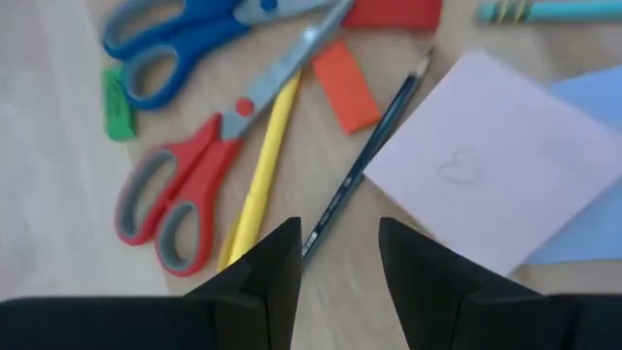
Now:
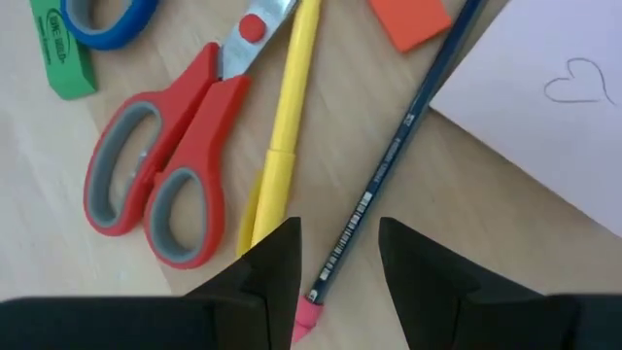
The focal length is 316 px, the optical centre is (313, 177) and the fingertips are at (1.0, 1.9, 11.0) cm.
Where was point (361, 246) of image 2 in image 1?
[310, 275]
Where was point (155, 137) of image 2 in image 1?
[170, 176]
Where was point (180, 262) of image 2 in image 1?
[177, 270]
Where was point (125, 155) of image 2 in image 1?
[148, 187]
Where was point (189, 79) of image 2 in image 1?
[198, 137]
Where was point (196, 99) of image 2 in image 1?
[201, 152]
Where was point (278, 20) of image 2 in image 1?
[263, 102]
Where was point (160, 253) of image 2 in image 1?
[164, 261]
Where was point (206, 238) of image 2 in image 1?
[198, 254]
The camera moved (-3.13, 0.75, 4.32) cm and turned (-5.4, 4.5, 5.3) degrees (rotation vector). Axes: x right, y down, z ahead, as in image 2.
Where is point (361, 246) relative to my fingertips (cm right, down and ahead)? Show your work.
In image 1: (310, 275)
Lens distortion: small
Corrected for the turn = (310, 275) rotated by (5.4, -4.5, -5.3) degrees = (293, 244)
Shift in x = 293 - 361 = -68 px
Pixels from centre = 293 - 313 = -20 px
Depth = (focal length * move right - pixels from centre * move ahead) / shift = (316 * (-3.13) - (-20) * 4.32) / (-68) = (-989.08 - (-86.4)) / (-68) = -902.68 / (-68) = 13.3 cm
Right of the camera = (x - centre x) * depth / focal length = (361 - 313) * 13.3 / 316 = 2.0 cm
Down from the camera = (y - centre y) * depth / focal length = (246 - 177) * 13.3 / 316 = 2.9 cm
Offset = (right, down, depth) - fingertips = (2.0, 2.9, 13.3) - (1.0, 1.9, 11.0) = (1.0, 1.0, 2.3) cm
Is that point where the fingertips would close? no
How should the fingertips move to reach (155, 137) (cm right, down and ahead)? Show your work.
In image 1: (170, 176)
Lens distortion: small
Corrected for the turn = (170, 176) rotated by (5.4, -4.5, -5.3) degrees = (138, 161)
Shift in y = 161 - 137 = 24 px
Pixels from centre = 161 - 177 = -16 px
Depth = (focal length * move down - pixels from centre * move ahead) / shift = (316 * 0.75 - (-16) * 4.32) / 24 = (237 - (-69.12)) / 24 = 306.12 / 24 = 12.8 cm
Right of the camera = (x - centre x) * depth / focal length = (155 - 313) * 12.8 / 316 = -6.4 cm
Down from the camera = (y - centre y) * depth / focal length = (137 - 177) * 12.8 / 316 = -1.6 cm
Offset = (right, down, depth) - fingertips = (-6.4, -1.6, 12.8) - (1.0, 1.9, 11.0) = (-7.4, -3.5, 1.8) cm
Is that point where the fingertips would close? no
